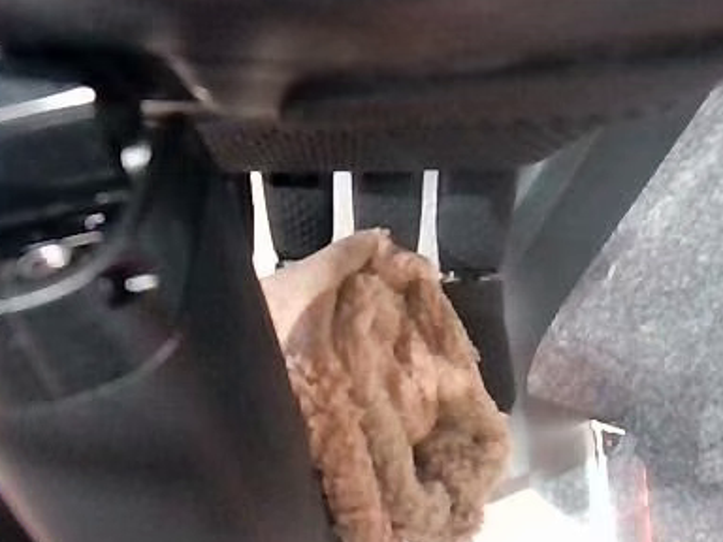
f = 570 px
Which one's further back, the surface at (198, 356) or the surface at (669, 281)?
The surface at (669, 281)

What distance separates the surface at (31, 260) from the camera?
About 0.059m

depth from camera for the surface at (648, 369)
About 0.615m

